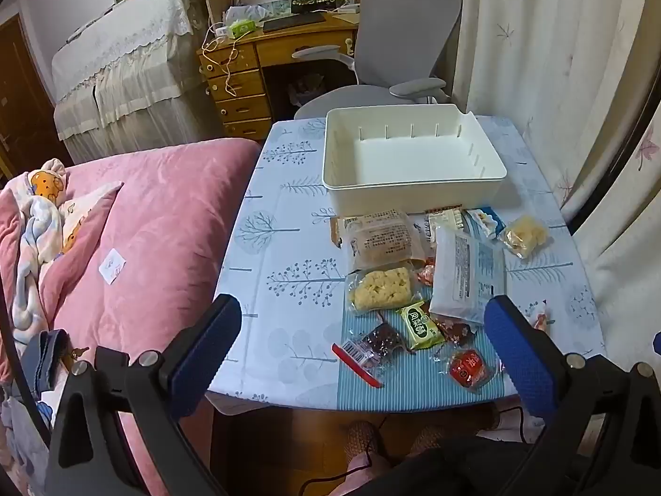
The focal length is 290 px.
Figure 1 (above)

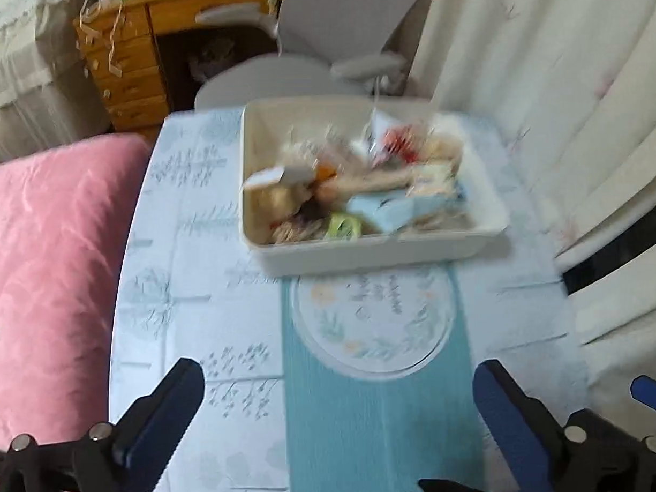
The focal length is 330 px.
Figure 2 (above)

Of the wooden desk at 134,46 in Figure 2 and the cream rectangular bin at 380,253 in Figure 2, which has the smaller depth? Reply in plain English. That would be the cream rectangular bin.
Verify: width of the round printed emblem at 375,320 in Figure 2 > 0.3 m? Nope.
